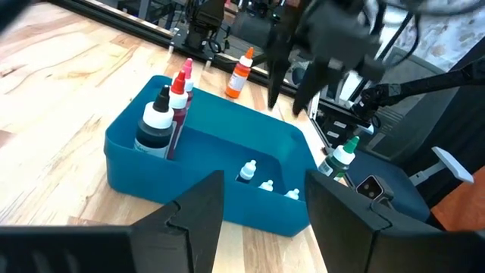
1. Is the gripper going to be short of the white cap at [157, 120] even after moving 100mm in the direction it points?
Yes
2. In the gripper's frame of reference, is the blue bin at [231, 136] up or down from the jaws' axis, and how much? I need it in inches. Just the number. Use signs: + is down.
3.4
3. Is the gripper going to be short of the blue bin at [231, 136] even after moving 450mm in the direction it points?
No
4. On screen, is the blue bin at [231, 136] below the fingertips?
No
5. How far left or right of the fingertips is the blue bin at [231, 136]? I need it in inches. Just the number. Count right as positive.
-1.3
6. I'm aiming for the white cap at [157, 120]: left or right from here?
left
